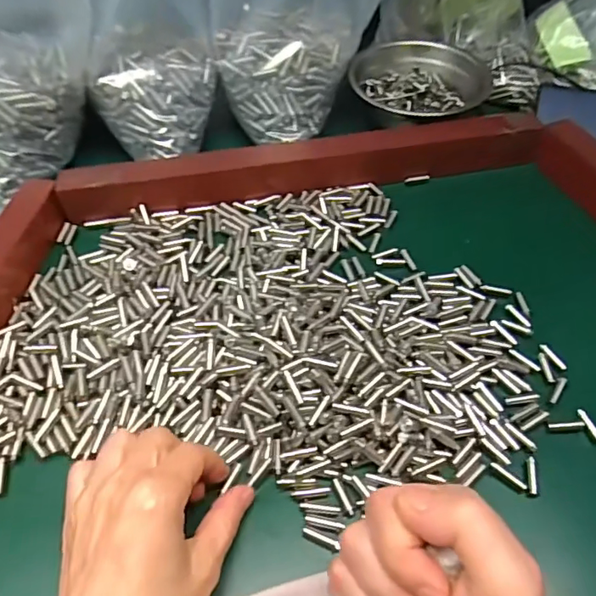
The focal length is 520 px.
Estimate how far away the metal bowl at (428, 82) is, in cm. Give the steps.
Edges: (351, 87), (491, 71)
Real size ≈ 13.6 cm
Apparent size = √((491 − 351)² + (87 − 71)²) = 141 px
Distance from the camera = focal length × real size ÷ apparent size = 520 × 13.6 ÷ 141 = 50.2 cm
